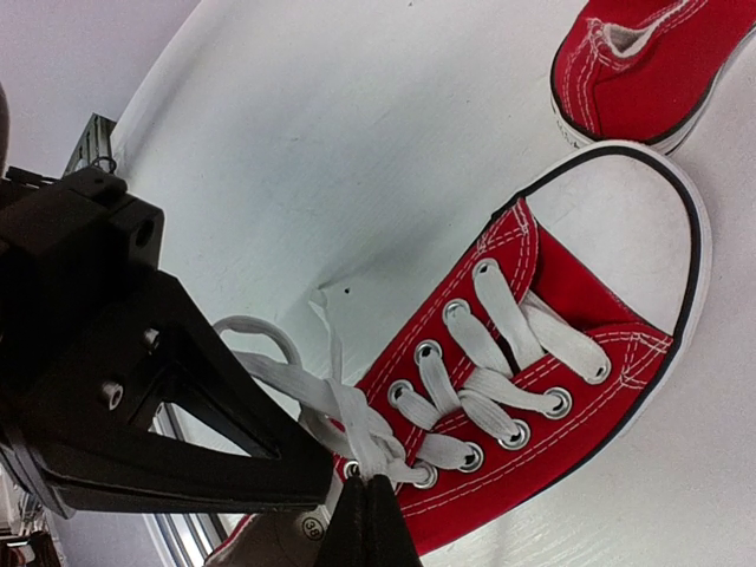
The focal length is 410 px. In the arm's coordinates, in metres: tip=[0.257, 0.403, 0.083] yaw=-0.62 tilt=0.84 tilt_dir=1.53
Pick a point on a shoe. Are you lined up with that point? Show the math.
Shoe: pixel (555, 330)
Where the gripper would land if lowered vertically: (422, 465)
Gap right in the image ≈ 0.040 m
Gap up in the image ≈ 0.041 m
Image right, in the arm's axes = (cos(yaw), sin(yaw)) = (cos(-0.62), sin(-0.62)) = (0.814, -0.581)
Image up, in the arm's axes = (-sin(yaw), cos(yaw)) = (0.581, 0.814)
Move = gap right · image right + gap up · image up = 0.040 · (0.814, -0.581) + 0.041 · (0.581, 0.814) = (0.056, 0.010) m
Goal = tip + move = (0.257, 0.403) + (0.056, 0.010) = (0.313, 0.413) m
Length of the move = √(0.056² + 0.010²) = 0.057 m
Lined up (within 0.02 m)? 0.057 ≥ 0.02, so no
